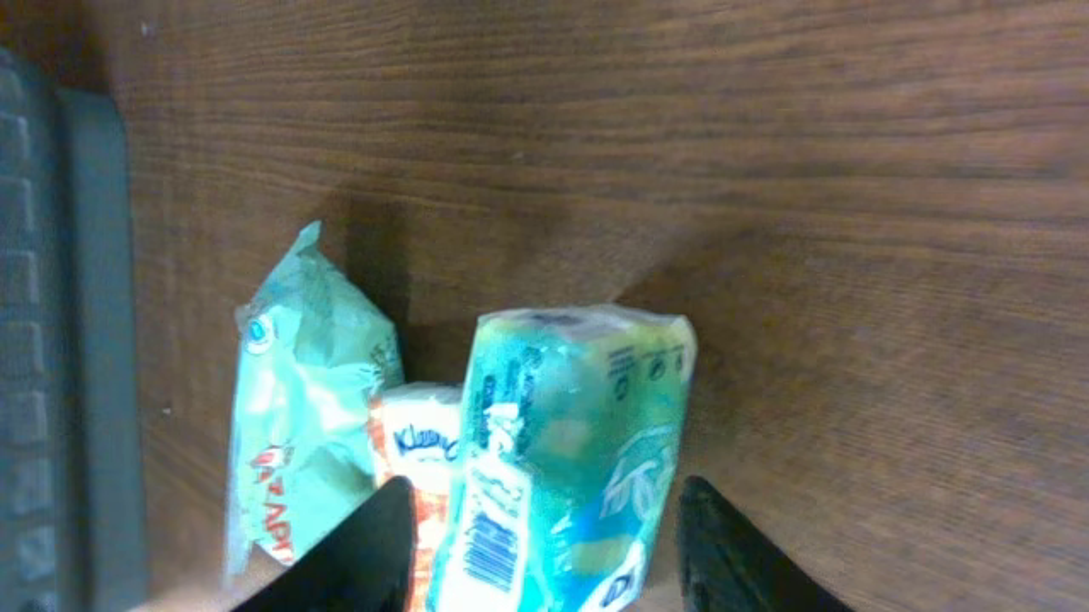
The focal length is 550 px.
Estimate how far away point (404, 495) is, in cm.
8.7
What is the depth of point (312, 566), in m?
0.064
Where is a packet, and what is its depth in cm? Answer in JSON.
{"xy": [581, 371], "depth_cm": 9.4}
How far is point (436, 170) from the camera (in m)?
0.180
